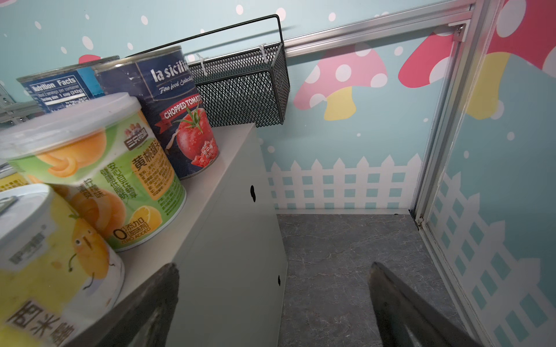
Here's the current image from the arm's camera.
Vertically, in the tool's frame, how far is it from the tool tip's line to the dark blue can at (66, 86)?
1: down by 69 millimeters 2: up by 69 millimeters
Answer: 2
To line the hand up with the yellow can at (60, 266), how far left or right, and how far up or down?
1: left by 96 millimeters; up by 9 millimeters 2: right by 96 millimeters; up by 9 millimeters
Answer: 1
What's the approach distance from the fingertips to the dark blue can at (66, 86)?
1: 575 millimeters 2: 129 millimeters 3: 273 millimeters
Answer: 2
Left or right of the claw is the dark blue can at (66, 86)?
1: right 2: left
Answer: 2
